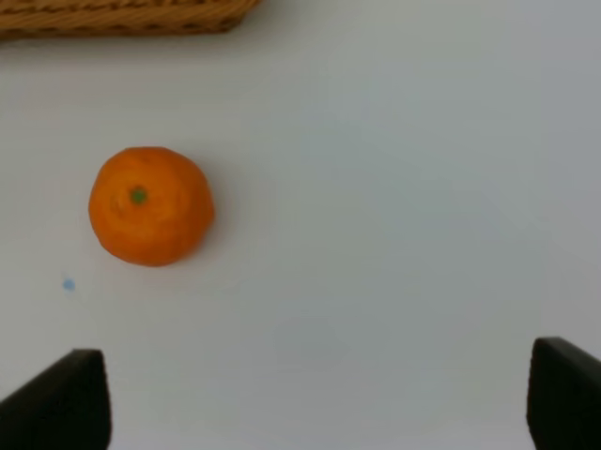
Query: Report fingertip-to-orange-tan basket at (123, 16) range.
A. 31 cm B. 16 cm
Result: A
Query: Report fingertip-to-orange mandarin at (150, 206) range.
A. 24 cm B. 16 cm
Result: A
